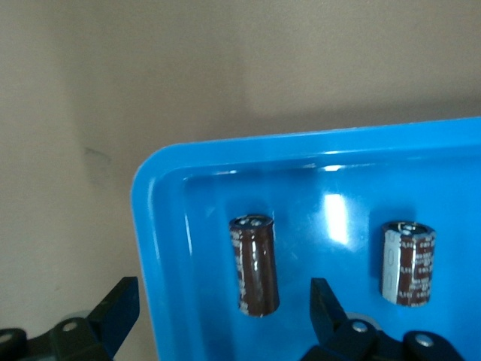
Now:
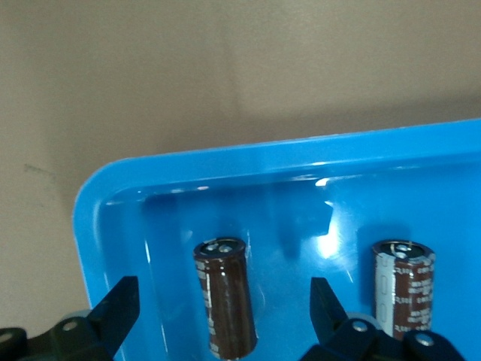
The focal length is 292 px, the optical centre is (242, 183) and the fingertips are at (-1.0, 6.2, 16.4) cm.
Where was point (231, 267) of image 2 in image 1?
[260, 238]
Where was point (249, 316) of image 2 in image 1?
[273, 280]
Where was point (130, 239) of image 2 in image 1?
[175, 212]
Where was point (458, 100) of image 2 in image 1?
[463, 100]
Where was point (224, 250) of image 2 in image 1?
[255, 224]
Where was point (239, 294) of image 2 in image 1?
[266, 262]
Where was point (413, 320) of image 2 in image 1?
[415, 287]
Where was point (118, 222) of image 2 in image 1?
[167, 197]
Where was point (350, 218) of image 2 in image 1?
[363, 201]
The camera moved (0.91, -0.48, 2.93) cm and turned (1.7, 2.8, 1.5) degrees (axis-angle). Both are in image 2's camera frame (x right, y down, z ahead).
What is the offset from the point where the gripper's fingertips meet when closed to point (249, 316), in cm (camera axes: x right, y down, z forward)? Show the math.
Same point in image 1: (273, 280)
Lens distortion: small
Without the rotation = (273, 280) rotated by (-1.7, -2.8, -1.5) degrees = (262, 289)
Parallax in y = 289 - 316 = -27 px
Pixels from centre = 289 - 183 = 106 px
Depth = (focal length * move down - pixels from centre * move ahead) / parallax = (292 * (-0.48) - 106 * 2.93) / (-27) = (-140.16 - 310.58) / (-27) = -450.74 / (-27) = 16.7 cm
Right of the camera = (x - centre x) * depth / focal length = (249 - 242) * 16.7 / 292 = 0.4 cm
Down from the camera = (y - centre y) * depth / focal length = (316 - 183) * 16.7 / 292 = 7.6 cm
Offset = (right, down, depth) - fingertips = (0.4, 7.6, 16.7) - (-1.0, 6.2, 16.4) = (1.4, 1.4, 0.3) cm
Between the fingers? maybe
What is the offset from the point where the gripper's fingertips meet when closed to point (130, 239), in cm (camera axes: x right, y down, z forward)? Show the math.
Same point in image 1: (175, 212)
Lens distortion: small
Without the rotation = (175, 212) rotated by (-1.7, -2.8, -1.5) degrees = (160, 223)
Parallax in x = 160 - 130 = 30 px
Pixels from centre = 160 - 242 = -82 px
Depth = (focal length * move right - pixels from centre * move ahead) / parallax = (292 * 0.91 - (-82) * 2.93) / 30 = (265.72 - (-240.26)) / 30 = 505.98 / 30 = 16.9 cm
Right of the camera = (x - centre x) * depth / focal length = (130 - 242) * 16.9 / 292 = -6.5 cm
Down from the camera = (y - centre y) * depth / focal length = (239 - 183) * 16.9 / 292 = 3.2 cm
Offset = (right, down, depth) - fingertips = (-6.5, 3.2, 16.9) - (-1.0, 6.2, 16.4) = (-5.5, -3.0, 0.5) cm
Between the fingers? no
